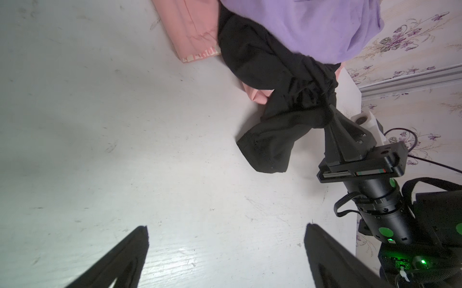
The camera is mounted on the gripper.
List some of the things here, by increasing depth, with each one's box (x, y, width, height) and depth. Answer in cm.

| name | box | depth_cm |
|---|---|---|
| pink cloth | [152, 0, 68, 62] | 16.3 |
| purple cloth | [221, 0, 163, 64] | 20.1 |
| pink cloth | [241, 62, 104, 43] | 21.2 |

